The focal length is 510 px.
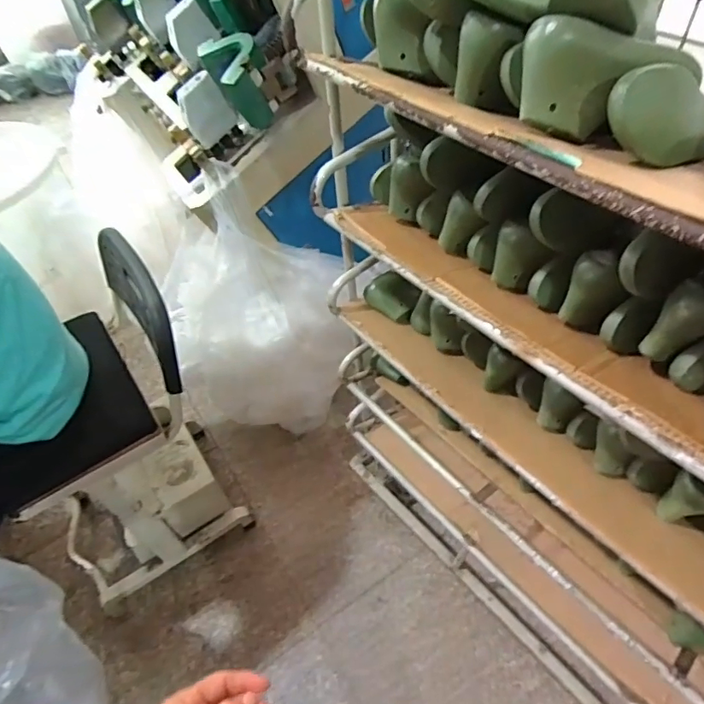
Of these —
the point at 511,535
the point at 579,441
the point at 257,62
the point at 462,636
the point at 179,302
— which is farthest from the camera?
the point at 179,302

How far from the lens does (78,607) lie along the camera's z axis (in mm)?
1138

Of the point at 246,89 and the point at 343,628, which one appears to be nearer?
the point at 246,89

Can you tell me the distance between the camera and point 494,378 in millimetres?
747

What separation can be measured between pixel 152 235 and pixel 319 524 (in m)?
0.97

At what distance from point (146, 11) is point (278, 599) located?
1484 millimetres

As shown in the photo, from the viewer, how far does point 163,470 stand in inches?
43.74

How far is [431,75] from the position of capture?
57.2 centimetres

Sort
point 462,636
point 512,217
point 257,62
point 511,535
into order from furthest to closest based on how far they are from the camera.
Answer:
point 462,636
point 257,62
point 511,535
point 512,217

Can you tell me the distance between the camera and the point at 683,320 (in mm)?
485

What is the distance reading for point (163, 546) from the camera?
1.14m

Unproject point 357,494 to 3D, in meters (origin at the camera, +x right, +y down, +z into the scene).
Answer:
(0.015, 0.376, 1.344)

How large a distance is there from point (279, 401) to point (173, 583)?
0.49 m

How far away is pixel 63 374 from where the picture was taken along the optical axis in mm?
813

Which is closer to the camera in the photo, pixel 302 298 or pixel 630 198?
pixel 630 198

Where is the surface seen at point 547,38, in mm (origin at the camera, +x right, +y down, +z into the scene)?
(164, -264, 427)

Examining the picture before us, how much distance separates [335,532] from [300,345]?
1.594 ft

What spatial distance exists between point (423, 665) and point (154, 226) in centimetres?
135.6

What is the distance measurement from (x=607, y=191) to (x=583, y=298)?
8.12 inches

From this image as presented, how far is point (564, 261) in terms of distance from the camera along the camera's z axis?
55.9 centimetres

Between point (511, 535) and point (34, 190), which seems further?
point (34, 190)

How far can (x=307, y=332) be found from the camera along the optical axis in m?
1.22

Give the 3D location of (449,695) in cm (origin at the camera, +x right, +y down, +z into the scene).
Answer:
(20.6, 72.4, 107.3)
